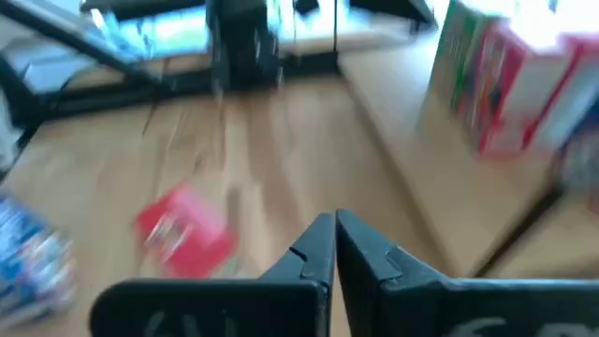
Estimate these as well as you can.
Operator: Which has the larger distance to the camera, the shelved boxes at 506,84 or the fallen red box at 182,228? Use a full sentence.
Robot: Depth comparison of the shelved boxes at 506,84 and the fallen red box at 182,228: the farther is the shelved boxes.
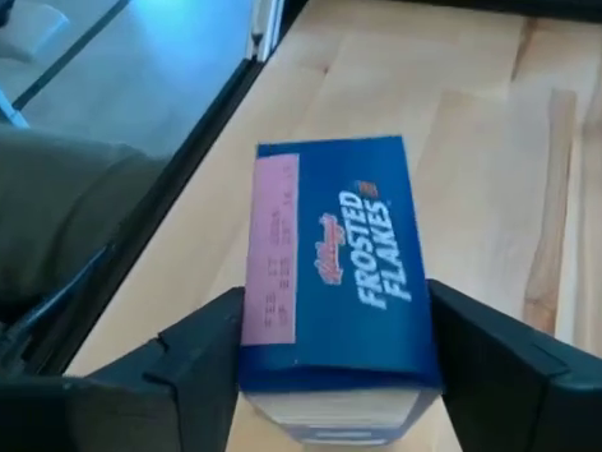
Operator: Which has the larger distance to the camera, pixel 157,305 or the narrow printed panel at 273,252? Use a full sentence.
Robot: Depth comparison of pixel 157,305 and the narrow printed panel at 273,252: the farther is pixel 157,305.
